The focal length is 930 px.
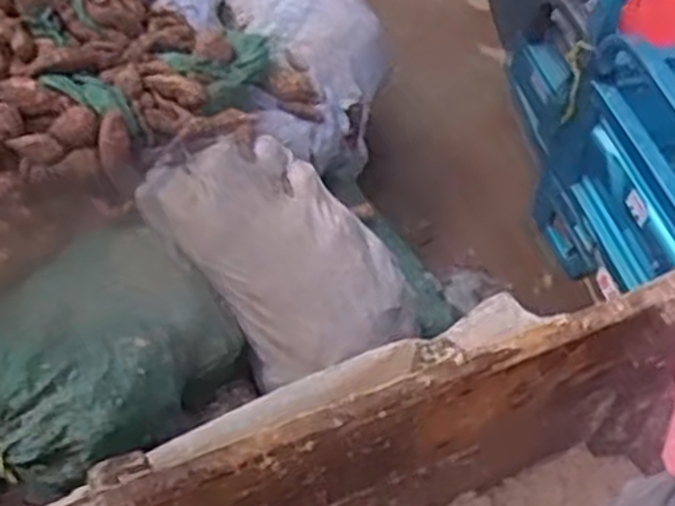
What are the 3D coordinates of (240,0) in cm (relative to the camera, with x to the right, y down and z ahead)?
(-30.1, -78.0, 287.6)

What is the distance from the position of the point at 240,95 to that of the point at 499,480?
4.550ft

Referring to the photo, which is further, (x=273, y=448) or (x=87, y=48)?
(x=87, y=48)

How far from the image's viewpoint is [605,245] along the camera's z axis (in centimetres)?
197.8

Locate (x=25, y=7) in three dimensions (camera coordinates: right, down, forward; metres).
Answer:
(-0.734, -0.579, 2.190)

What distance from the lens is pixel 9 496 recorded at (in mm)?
1733

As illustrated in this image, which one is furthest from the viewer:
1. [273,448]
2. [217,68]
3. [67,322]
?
[217,68]

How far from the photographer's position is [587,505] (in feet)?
3.805

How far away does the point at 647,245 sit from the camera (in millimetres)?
1861

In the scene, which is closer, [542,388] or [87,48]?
[542,388]

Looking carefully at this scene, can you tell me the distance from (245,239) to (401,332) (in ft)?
1.355

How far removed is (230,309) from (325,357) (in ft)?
0.804

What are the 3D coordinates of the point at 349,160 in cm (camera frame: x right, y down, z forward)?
(3.3, -25.6, 257.7)

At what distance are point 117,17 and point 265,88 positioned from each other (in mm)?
435

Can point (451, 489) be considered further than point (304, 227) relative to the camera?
No

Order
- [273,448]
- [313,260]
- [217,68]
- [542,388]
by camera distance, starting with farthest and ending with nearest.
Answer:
[217,68], [313,260], [542,388], [273,448]

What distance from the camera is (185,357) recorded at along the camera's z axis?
1.857 m

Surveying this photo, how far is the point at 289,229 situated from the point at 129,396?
54.5 cm

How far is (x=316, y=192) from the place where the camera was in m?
2.136

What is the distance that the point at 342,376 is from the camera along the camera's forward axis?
994 millimetres

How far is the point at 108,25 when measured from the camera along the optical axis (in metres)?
2.319

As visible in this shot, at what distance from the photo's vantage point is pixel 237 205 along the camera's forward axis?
2.053 m

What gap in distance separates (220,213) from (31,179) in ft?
1.304
